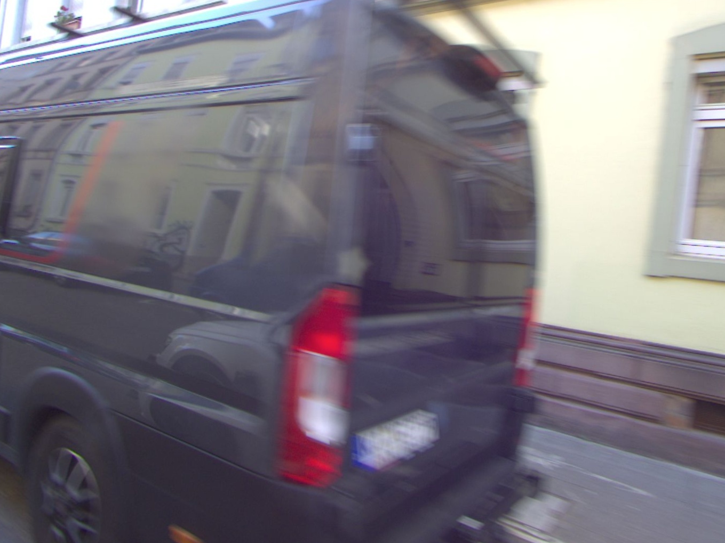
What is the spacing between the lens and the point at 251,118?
5.91ft

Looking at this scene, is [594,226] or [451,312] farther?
[594,226]

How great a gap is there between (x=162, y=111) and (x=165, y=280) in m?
0.64

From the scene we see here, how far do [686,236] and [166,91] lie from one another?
4.49 m

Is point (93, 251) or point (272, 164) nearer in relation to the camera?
point (272, 164)

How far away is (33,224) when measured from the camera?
259 centimetres

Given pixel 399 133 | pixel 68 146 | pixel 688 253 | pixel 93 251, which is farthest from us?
pixel 688 253

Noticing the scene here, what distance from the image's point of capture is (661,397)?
435 centimetres

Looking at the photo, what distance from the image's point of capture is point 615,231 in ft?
15.8

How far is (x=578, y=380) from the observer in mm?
4798

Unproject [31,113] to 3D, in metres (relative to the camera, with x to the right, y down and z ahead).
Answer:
(-1.61, -0.75, 2.75)

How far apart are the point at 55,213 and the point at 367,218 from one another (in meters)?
1.61

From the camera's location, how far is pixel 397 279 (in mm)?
1881

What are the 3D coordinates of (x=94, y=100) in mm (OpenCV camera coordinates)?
(-1165, -722, 2434)

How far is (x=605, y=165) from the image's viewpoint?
4899mm

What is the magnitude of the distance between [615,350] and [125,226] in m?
4.16

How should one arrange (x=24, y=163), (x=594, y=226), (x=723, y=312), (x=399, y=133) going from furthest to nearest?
(x=594, y=226)
(x=723, y=312)
(x=24, y=163)
(x=399, y=133)

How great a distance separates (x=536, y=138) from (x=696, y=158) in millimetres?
2575

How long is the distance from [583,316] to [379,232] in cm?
385

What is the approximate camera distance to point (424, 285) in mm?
2022

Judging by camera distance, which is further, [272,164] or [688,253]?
[688,253]

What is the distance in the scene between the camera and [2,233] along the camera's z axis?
2802mm

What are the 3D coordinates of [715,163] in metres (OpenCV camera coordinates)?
(3.51, -1.04, 4.93)
